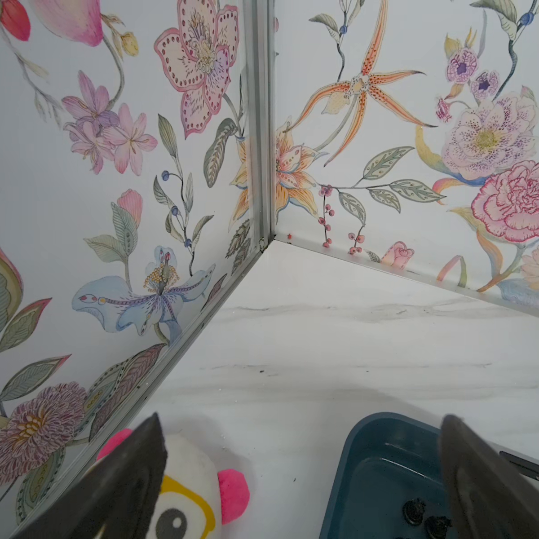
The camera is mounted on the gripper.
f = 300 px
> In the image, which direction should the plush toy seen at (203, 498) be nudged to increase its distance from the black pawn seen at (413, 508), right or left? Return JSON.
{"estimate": "left"}
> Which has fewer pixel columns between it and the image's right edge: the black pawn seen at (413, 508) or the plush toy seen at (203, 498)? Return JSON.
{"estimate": "the black pawn"}
